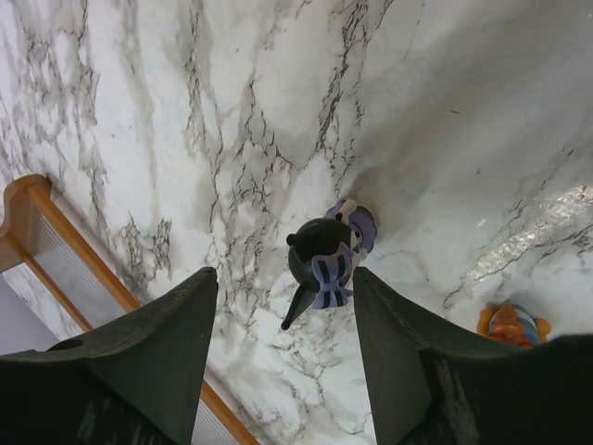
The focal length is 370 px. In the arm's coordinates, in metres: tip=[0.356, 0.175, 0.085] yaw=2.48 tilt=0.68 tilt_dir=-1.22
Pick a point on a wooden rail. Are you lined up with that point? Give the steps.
Wooden rail: at (28, 201)
Going straight down, the gripper lands at: (300, 258)
Gap right in the picture ≈ -0.371 m
Gap up in the picture ≈ -0.081 m (measured parallel to the ground, though from here the point appears above the landing spot)
Picture right, in the arm's axes = (cos(yaw), sin(yaw)) = (cos(2.48), sin(2.48)) = (-0.789, 0.614)
Picture up, in the arm's axes = (-sin(yaw), cos(yaw)) = (-0.614, -0.789)
Move = gap right · picture right + gap up · picture up = -0.371 · (-0.789, 0.614) + (-0.081) · (-0.614, -0.789) = (0.342, -0.164) m
New position = tip + move = (0.356, 0.175) + (0.342, -0.164) = (0.698, 0.011) m
Length of the move = √(0.342² + (-0.164)²) = 0.379 m
Lined up (within 0.02 m)? 0.379 ≥ 0.02, so no
